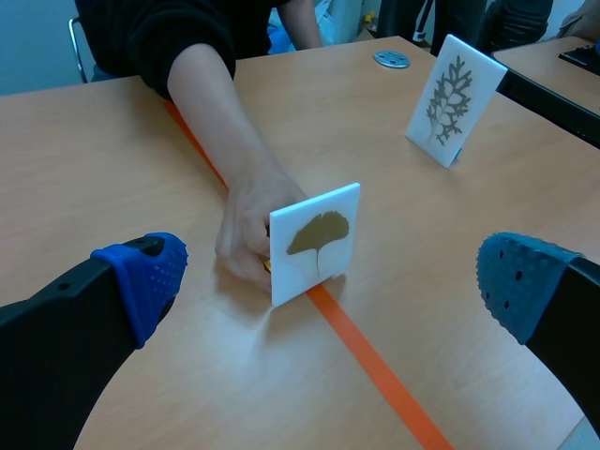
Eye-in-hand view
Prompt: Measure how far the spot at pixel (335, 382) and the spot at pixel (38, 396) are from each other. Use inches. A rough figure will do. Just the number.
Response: 10

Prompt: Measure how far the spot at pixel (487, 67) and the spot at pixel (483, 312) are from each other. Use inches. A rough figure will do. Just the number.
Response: 11

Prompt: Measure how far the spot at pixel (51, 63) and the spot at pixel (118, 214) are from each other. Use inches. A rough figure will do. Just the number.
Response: 30

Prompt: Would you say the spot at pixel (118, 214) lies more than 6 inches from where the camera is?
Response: yes

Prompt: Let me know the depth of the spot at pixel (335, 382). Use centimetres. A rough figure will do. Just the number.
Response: 30

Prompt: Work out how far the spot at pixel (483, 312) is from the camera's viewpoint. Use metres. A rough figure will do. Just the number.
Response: 0.36

